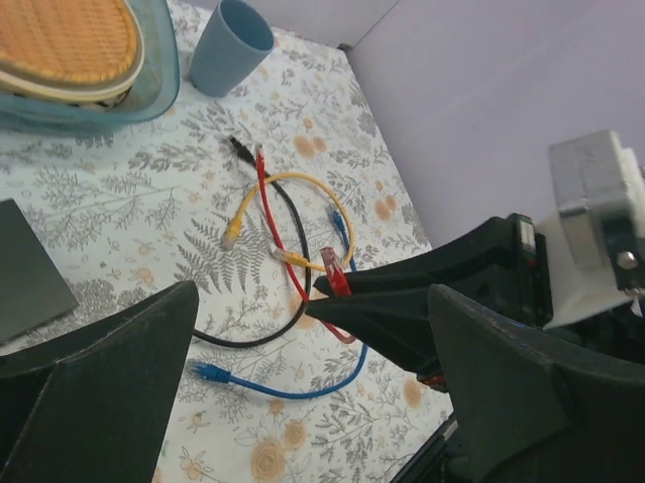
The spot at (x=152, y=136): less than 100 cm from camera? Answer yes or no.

Yes

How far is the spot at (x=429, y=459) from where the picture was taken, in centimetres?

53.5

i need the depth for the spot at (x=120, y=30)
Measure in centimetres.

40.8

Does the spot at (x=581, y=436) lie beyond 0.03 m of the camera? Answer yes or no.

Yes

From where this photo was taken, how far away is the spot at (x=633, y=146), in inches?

23.2

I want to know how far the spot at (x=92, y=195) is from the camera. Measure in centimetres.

37.1

